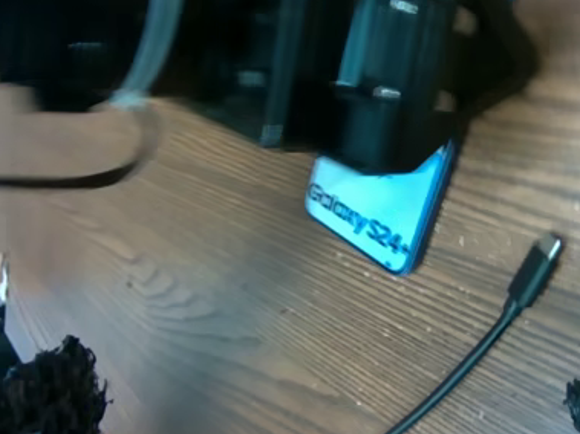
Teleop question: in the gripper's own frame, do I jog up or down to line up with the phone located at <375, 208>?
The gripper should go down.
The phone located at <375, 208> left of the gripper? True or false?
False
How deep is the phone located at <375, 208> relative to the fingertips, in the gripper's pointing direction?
Around 13.2 centimetres forward.
